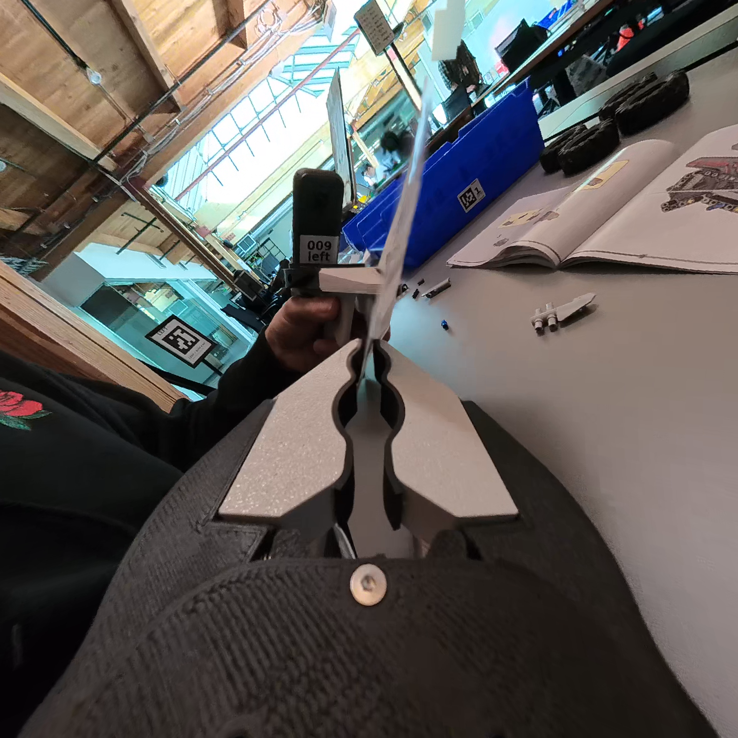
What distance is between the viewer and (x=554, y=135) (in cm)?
53.5

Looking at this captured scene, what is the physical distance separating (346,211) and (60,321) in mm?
1053

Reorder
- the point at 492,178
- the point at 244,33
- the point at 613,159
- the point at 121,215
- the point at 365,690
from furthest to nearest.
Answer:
the point at 121,215 > the point at 244,33 > the point at 492,178 > the point at 613,159 > the point at 365,690

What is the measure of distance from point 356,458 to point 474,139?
477 mm

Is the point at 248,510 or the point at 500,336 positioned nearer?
the point at 248,510

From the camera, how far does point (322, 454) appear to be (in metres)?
0.077

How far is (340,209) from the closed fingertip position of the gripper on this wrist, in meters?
0.199

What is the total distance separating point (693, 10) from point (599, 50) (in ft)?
3.124

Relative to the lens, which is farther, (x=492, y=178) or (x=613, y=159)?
(x=492, y=178)

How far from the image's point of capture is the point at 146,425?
348 millimetres

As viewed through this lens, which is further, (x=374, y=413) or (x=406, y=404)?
(x=374, y=413)

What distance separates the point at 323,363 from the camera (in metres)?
0.112

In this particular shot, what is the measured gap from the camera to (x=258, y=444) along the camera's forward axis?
0.079m

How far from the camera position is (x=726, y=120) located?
0.786ft

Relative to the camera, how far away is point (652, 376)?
0.141 meters

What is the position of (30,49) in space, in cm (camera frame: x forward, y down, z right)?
(260.4, -269.1, -284.3)

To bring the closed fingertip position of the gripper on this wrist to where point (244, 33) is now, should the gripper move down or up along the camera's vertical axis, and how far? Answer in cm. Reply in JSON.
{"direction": "up", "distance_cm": 426.0}

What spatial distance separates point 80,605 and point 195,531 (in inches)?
7.02

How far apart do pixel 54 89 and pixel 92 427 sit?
4.786 m

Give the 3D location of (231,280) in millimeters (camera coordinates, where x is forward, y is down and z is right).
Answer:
(4901, -1396, -2181)

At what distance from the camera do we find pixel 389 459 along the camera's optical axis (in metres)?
0.076

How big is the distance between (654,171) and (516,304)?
14.4cm

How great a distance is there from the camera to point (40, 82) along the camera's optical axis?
2.863 meters

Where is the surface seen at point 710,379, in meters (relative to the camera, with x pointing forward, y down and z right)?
(0.125, 0.004, 0.138)

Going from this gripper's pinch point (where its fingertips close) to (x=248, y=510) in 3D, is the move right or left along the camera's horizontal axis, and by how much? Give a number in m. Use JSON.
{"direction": "left", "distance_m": 0.025}

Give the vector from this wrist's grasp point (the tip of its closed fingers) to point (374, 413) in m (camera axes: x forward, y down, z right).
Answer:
(0.125, 0.054, 0.005)

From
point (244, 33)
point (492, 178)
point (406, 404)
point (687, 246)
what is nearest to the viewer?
point (406, 404)
